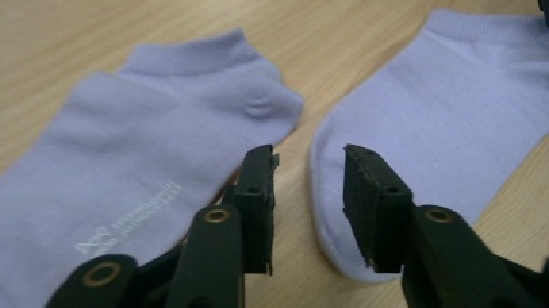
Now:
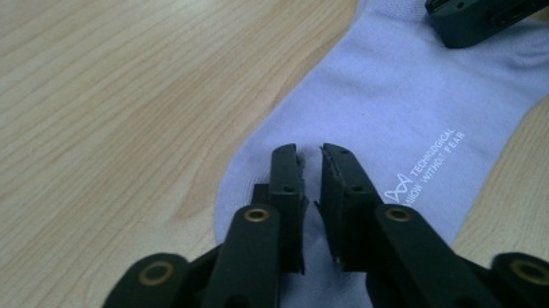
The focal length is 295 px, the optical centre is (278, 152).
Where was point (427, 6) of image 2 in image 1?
moved
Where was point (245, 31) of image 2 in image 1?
[324, 28]
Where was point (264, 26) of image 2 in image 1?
[340, 25]
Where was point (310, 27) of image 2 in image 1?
[379, 30]
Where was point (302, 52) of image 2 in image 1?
[372, 50]
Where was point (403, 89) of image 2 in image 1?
[458, 90]
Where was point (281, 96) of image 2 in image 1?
[355, 85]
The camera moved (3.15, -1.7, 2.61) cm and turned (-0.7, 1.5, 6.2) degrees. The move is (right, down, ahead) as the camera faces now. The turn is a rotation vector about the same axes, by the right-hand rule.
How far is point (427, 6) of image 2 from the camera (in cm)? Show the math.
Same point in image 1: it moved, so can't triangulate
Depth ~ 14.4 cm
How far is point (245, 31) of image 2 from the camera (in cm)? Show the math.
Same point in image 1: (324, 28)
Lens distortion: small
With the camera's turn undone = (324, 28) rotated by (0.7, -1.5, -6.2) degrees = (302, 20)
Disparity in x = 302 - 245 = 57 px
Pixels from centre = 302 - 278 = 24 px
Depth = (focal length * move right - pixels from centre * move ahead) / disparity = (295 * 3.15 - 24 * 2.61) / 57 = (929.25 - 62.64) / 57 = 866.61 / 57 = 15.2 cm
